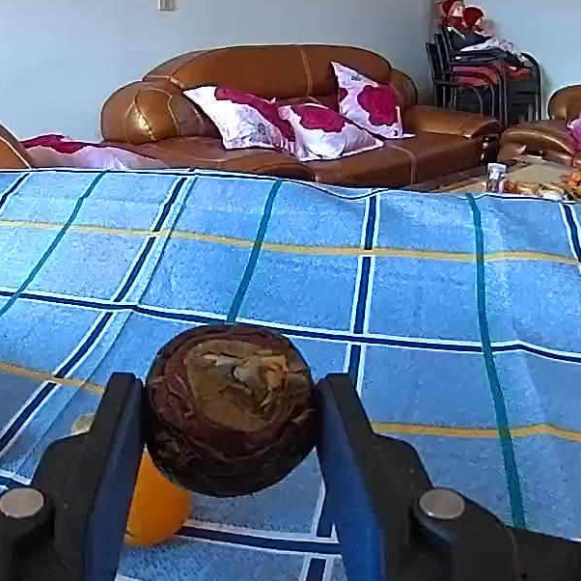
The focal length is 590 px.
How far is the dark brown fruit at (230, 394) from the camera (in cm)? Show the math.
True span ≈ 3.5 cm
Edge pixels: (230, 325), (230, 496)
Span in pixels = 496 - 325 = 171 px
Distance from the camera = focal length · true span / span in pixels = 590 · 3.5 / 171 = 12.1 cm
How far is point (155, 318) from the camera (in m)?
0.364
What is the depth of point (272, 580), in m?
0.185
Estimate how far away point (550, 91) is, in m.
3.585
